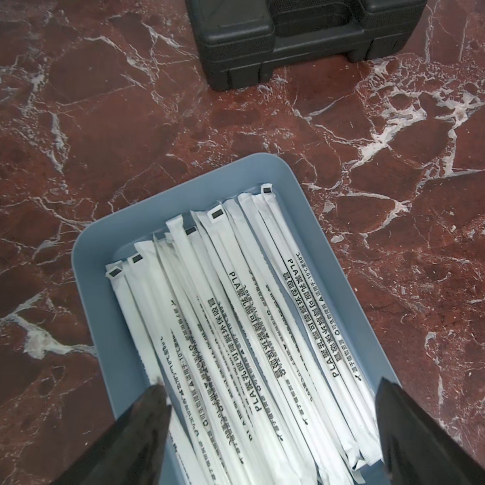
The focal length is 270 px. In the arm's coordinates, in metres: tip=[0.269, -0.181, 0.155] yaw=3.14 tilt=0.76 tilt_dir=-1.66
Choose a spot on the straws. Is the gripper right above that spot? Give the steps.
Straws: at (242, 315)
Where the gripper would land: (259, 356)
Offset right in the image: about -0.015 m
Offset up in the image: about 0.031 m
Image right, in the arm's axes = (cos(yaw), sin(yaw)) = (cos(3.14), sin(3.14)) = (-1.000, 0.002)
Image up, in the arm's axes = (-sin(yaw), cos(yaw)) = (-0.002, -1.000)
Move = offset right * image right + offset up * image up = -0.015 * (-1.000, 0.002) + 0.031 * (-0.002, -1.000) = (0.015, -0.031) m
New position = tip + move = (0.269, -0.181) + (0.015, -0.031) = (0.284, -0.212) m
Distance to move = sqrt(0.015^2 + (-0.031)^2) = 0.034 m
Lined up (within 0.02 m)? 0.034 >= 0.02, so no
